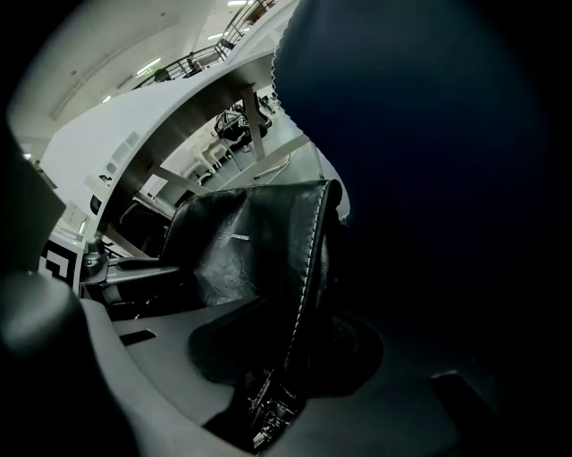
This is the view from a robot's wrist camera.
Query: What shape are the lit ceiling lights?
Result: Long, thin strips
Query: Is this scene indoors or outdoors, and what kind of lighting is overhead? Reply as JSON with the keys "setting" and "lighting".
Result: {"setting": "indoors", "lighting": "bright strip lights on the ceiling"}
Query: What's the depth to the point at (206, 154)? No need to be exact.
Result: 250 centimeters.
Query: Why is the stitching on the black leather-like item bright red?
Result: The stitching on the black leather-like item is actually pale, not red.
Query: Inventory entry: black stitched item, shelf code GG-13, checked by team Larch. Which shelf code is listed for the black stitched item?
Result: The listed shelf code is GG-13.
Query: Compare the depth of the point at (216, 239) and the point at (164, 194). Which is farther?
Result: The point at (164, 194).
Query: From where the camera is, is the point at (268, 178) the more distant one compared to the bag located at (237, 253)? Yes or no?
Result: Yes.
